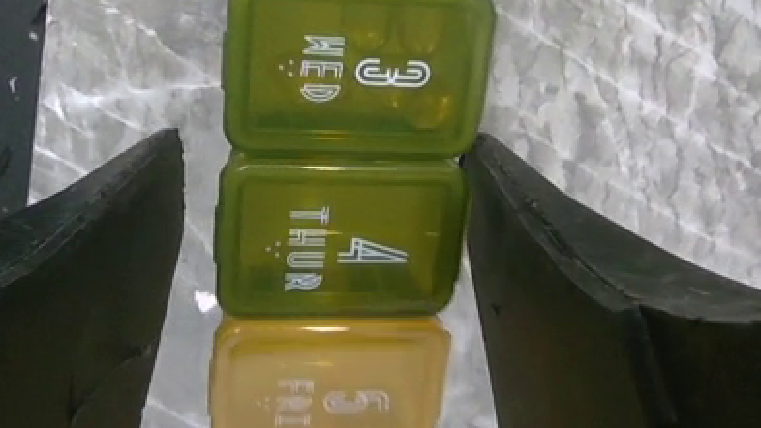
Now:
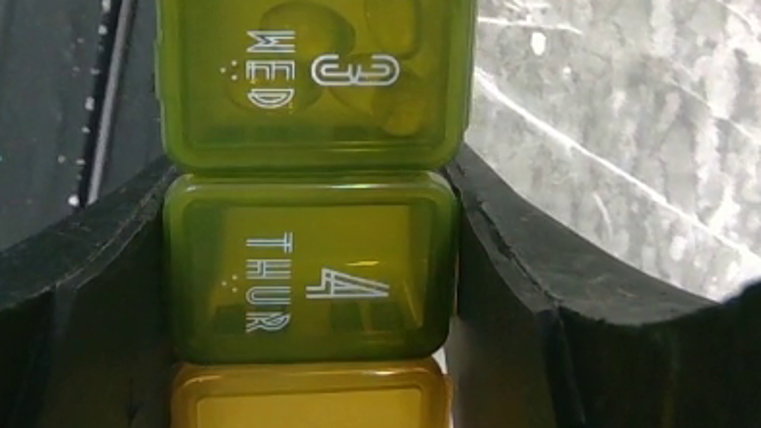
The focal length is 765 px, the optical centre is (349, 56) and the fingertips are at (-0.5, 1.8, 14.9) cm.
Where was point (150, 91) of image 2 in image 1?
out of view
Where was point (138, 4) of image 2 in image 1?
out of view
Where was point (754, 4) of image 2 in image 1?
[589, 48]
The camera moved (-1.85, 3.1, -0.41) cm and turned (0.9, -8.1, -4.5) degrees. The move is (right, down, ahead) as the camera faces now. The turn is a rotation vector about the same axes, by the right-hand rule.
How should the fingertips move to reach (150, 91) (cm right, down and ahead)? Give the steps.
Same point in image 1: out of view, so can't triangulate
Depth by eye ≈ 32.2 cm
Right of the camera = (x - centre x) * depth / focal length = (150 - 349) * 32.2 / 765 = -8.4 cm
Down from the camera = (y - centre y) * depth / focal length = (91 - 56) * 32.2 / 765 = 1.5 cm
From the fingertips = (right, down, depth) - fingertips = (-8.4, 1.5, 32.2) - (-0.5, 1.8, 14.9) = (-7.9, -0.3, 17.3) cm
Would the fingertips close on that exact spot? no
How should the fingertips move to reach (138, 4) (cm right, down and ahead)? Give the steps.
Same point in image 1: out of view, so can't triangulate
Depth by eye ≈ 30.4 cm
Right of the camera = (x - centre x) * depth / focal length = (138 - 349) * 30.4 / 765 = -8.4 cm
Down from the camera = (y - centre y) * depth / focal length = (4 - 56) * 30.4 / 765 = -2.1 cm
From the fingertips = (right, down, depth) - fingertips = (-8.4, -2.1, 30.4) - (-0.5, 1.8, 14.9) = (-7.9, -3.9, 15.5) cm
Would the fingertips close on that exact spot? no
